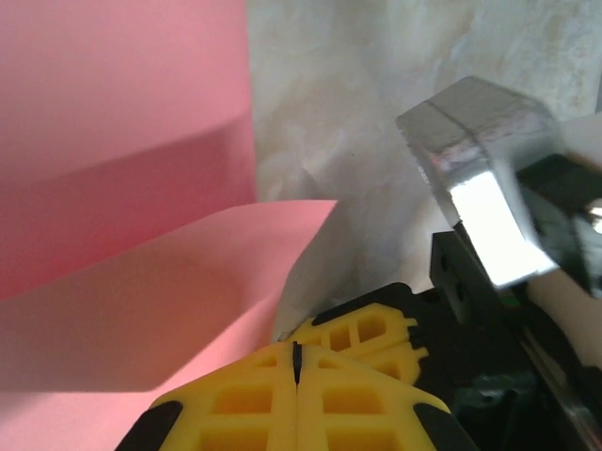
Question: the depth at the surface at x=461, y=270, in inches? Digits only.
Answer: 5.1

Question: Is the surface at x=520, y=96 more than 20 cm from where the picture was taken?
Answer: No

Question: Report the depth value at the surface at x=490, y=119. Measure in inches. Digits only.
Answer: 2.9

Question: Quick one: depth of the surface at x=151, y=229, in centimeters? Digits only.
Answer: 9.4

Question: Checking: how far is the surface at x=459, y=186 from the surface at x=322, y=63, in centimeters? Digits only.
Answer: 6.2

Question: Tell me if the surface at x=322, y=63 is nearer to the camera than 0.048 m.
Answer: No

